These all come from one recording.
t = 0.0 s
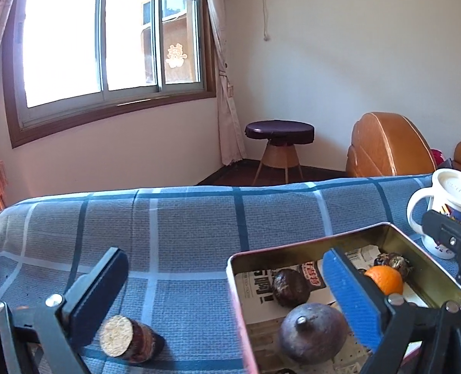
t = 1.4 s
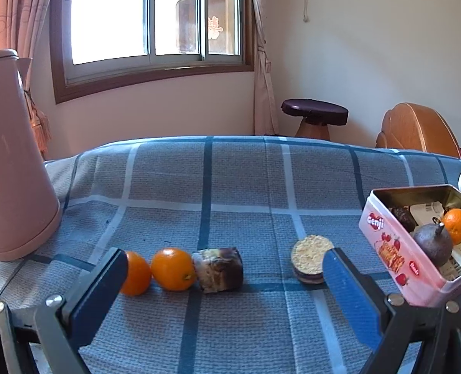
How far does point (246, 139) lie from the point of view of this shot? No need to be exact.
Roughly 0.3 m.
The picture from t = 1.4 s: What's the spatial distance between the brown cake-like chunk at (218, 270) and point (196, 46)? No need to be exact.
Roughly 1.8 m.
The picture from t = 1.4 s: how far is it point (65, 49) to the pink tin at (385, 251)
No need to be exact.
Roughly 1.2 m.
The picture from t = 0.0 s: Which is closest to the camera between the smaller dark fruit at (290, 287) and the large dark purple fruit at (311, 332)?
The large dark purple fruit.
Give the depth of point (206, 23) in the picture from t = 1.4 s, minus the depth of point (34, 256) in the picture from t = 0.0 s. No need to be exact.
1.2 m.
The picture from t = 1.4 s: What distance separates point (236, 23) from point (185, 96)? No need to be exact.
Roughly 1.0 m.
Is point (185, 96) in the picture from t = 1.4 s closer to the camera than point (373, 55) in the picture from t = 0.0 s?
Yes.
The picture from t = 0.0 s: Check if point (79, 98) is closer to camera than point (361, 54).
Yes.
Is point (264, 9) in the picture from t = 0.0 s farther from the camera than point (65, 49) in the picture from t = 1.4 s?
Yes.
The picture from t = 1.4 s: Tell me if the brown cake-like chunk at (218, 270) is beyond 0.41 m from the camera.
No.
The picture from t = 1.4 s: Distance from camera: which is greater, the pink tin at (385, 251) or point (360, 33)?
Point (360, 33).
